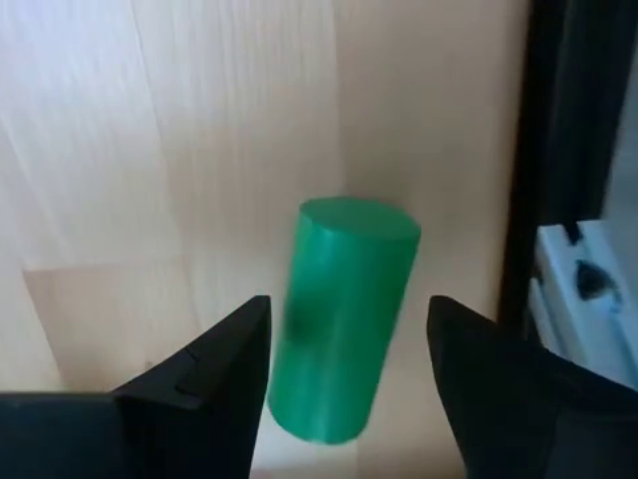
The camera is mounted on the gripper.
Looking through the camera, the green cylinder at (x=354, y=266) is about 10 centimeters away.
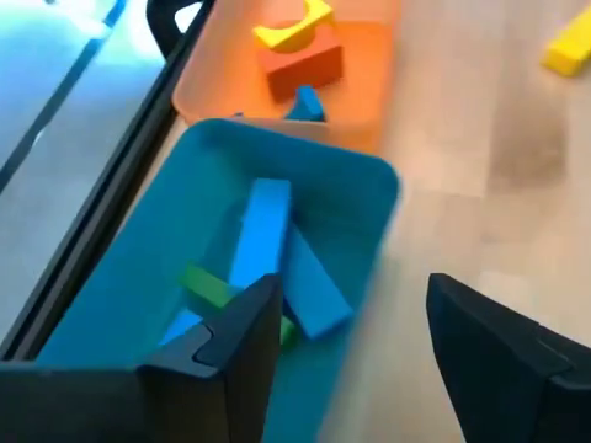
Looking through the camera, the yellow arch at (x=296, y=30) is about 31 centimeters away.
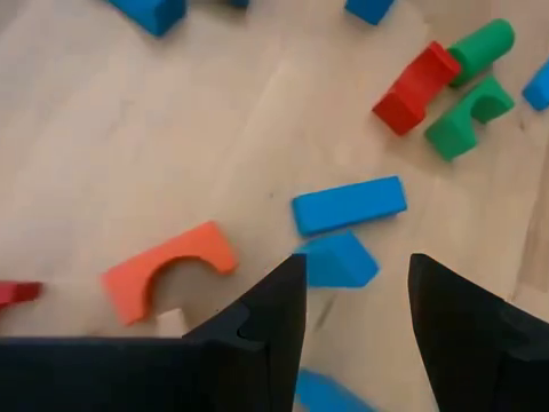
Looking through the camera, the counter at (x=80, y=149) is about 22 centimeters away.
